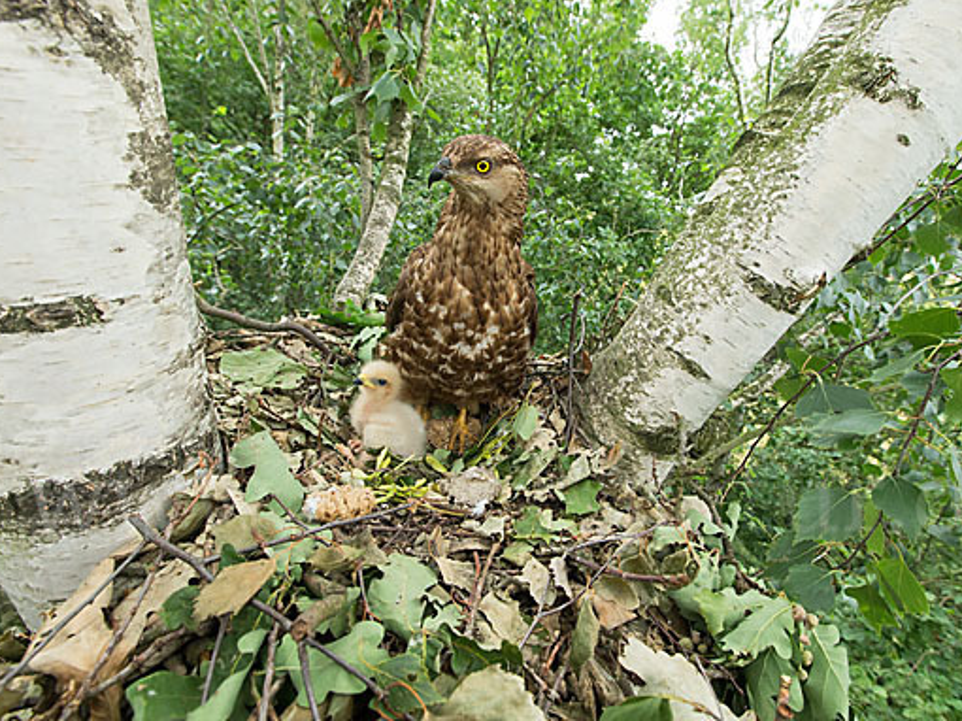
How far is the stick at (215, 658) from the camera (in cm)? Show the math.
Edge pixels: (226, 615), (202, 704)
True span ~ 4.4 cm
Apparent span = sqrt((226 - 202)**2 + (704 - 615)**2) = 92 px
Focal length ~ 640 px
Distance from the camera = focal length * true span / apparent span = 640 * 4.4 / 92 = 30.6 cm
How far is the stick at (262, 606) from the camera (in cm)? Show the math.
Edge pixels: (131, 515), (377, 696)
True span ~ 15.3 cm
Apparent span = sqrt((377 - 131)**2 + (696 - 515)**2) = 305 px
Distance from the camera = focal length * true span / apparent span = 640 * 15.3 / 305 = 32.1 cm
